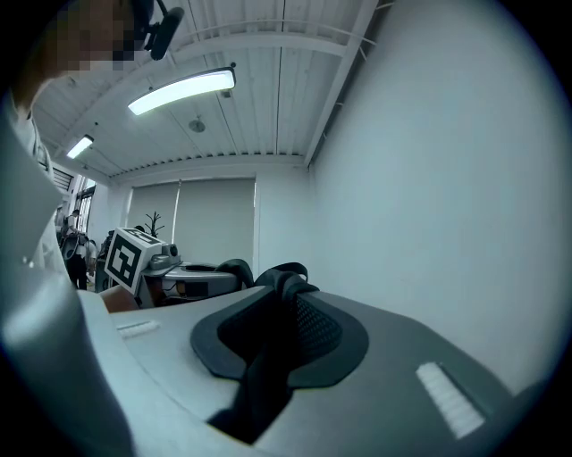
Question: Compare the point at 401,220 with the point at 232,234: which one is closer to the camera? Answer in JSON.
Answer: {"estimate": "point at 401,220"}

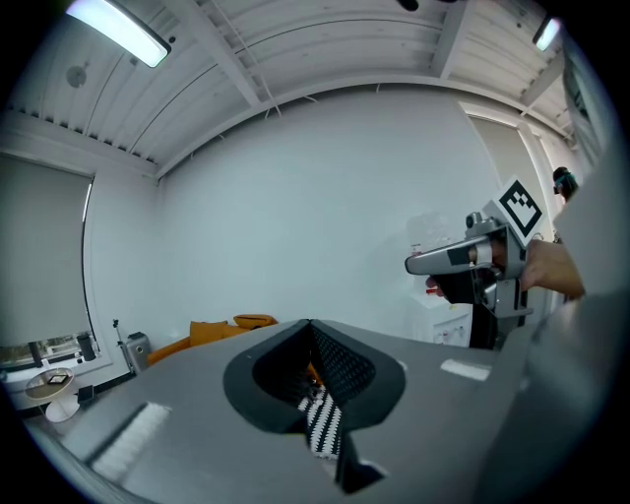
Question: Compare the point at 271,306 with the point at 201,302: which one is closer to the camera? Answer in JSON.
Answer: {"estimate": "point at 271,306"}

